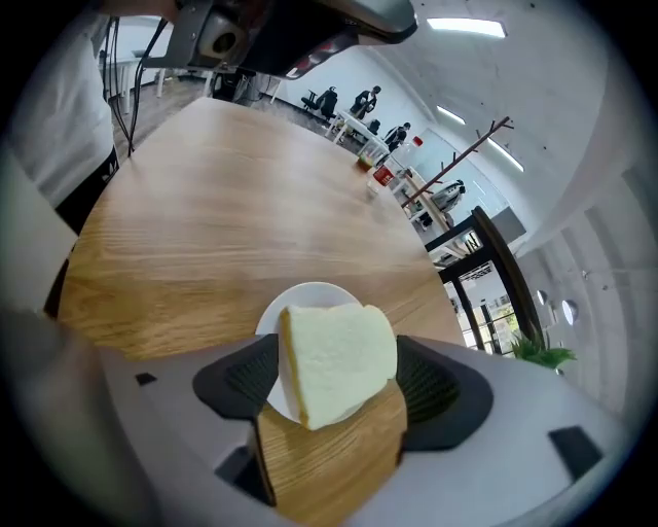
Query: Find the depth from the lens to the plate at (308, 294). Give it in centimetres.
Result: 17.9 centimetres
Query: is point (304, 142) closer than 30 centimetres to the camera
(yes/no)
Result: No
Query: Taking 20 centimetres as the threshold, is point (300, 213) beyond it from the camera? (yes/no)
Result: Yes
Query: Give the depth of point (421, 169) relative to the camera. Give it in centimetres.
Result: 453.7 centimetres
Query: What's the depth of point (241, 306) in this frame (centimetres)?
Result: 13.9 centimetres
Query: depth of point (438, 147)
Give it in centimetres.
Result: 390.6 centimetres
